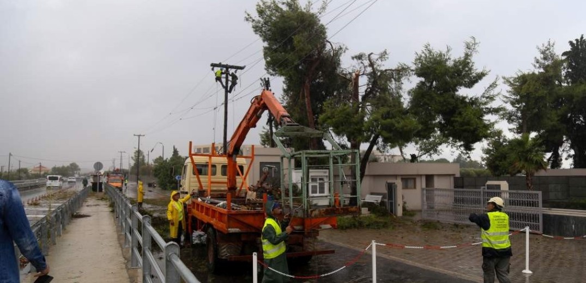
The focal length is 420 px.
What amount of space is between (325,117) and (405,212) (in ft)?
20.7

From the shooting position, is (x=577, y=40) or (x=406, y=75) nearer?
(x=406, y=75)

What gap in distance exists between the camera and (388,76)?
22.6m

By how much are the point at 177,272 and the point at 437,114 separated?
61.8 ft

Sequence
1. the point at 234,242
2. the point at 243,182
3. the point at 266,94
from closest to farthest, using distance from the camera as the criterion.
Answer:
the point at 234,242 → the point at 266,94 → the point at 243,182

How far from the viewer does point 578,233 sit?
1257cm

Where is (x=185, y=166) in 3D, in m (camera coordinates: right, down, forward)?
(-3.55, 0.82, 13.95)

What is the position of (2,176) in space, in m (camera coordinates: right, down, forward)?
(-37.85, 4.58, 55.19)

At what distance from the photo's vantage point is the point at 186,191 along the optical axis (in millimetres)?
13312

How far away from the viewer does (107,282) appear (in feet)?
21.7

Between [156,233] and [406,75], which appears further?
[406,75]

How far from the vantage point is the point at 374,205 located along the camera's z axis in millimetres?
20656

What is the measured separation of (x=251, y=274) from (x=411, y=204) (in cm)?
1680

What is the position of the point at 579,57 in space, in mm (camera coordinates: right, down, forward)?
(22227, -6529, 32844)

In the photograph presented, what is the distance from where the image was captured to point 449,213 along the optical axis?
17172 millimetres

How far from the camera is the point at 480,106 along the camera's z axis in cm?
1994

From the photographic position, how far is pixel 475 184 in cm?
2611

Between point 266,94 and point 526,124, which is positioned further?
point 526,124

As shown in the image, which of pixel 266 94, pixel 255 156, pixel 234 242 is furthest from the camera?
pixel 255 156

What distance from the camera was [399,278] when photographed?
329 inches

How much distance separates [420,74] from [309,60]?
20.3 feet

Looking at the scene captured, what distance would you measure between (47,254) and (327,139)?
245 inches

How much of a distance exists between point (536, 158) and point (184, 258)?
1542 centimetres
